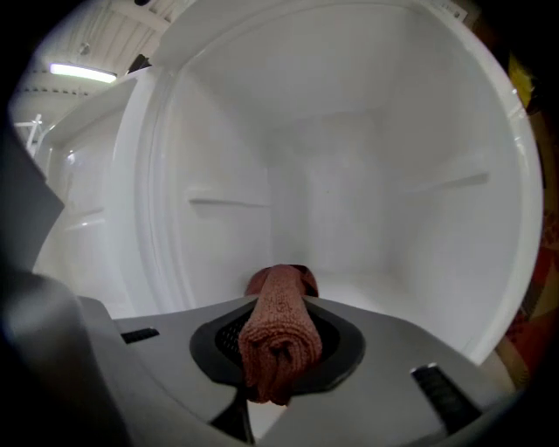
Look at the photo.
point (261, 166) distance from lens	21.6 cm
point (189, 244) distance from lens	10.9 cm
point (209, 264) distance from lens	12.7 cm
point (355, 194) distance from lens	18.0 cm
point (351, 196) distance from lens	18.3 cm
point (230, 294) distance from lens	14.9 cm
point (362, 217) depth	17.8 cm
